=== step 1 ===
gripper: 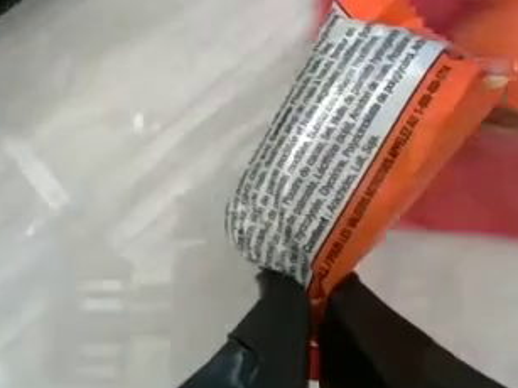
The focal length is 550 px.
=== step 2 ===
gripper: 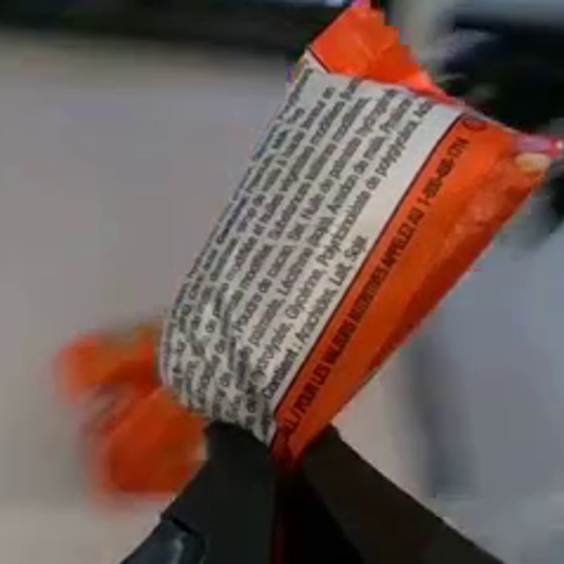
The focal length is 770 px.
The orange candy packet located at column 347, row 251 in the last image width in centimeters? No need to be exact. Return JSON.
{"estimate_cm": 3}
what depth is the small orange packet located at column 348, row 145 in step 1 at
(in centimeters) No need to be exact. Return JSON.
{"estimate_cm": 9}
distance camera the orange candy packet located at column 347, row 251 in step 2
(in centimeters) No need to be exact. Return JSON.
{"estimate_cm": 9}
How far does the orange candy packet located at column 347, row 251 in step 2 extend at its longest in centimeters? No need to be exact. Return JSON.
{"estimate_cm": 5}
